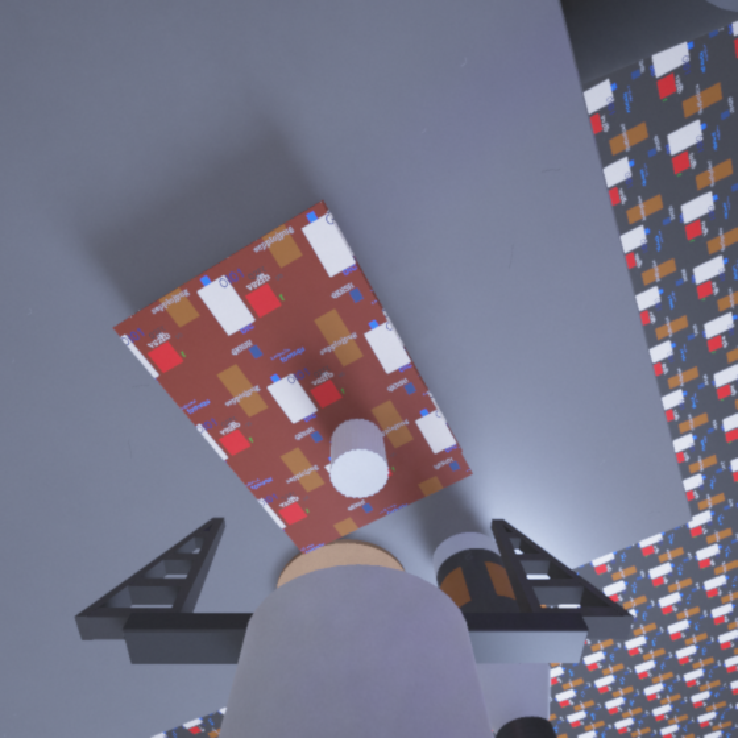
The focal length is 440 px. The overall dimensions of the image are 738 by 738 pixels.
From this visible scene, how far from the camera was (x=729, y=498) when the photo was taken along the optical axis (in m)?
1.307

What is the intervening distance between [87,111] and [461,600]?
0.335 metres

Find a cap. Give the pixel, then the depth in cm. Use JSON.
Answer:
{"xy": [357, 459], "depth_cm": 22.2}

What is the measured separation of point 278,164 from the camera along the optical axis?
0.715ft

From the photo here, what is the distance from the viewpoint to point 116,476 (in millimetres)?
283

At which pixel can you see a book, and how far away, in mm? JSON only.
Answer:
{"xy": [297, 377], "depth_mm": 236}

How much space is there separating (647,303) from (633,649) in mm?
1290

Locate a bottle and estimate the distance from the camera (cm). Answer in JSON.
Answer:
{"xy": [490, 591], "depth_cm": 27.4}

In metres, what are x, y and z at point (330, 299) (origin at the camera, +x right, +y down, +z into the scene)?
(-0.020, -0.035, 0.220)

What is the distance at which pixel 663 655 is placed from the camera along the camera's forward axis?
1.583m

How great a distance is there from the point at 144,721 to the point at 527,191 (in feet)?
1.684

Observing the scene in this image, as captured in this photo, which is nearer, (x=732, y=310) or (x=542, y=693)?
(x=542, y=693)

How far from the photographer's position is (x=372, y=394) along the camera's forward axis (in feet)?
0.796

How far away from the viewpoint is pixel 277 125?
21.1 cm

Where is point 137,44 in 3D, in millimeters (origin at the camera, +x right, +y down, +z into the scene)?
(-103, -145, 196)

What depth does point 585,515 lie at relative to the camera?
32.1 cm

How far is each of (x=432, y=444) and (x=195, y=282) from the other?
156mm

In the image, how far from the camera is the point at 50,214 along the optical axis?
22.1cm

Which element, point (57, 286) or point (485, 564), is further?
point (485, 564)

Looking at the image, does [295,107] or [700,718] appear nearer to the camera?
[295,107]
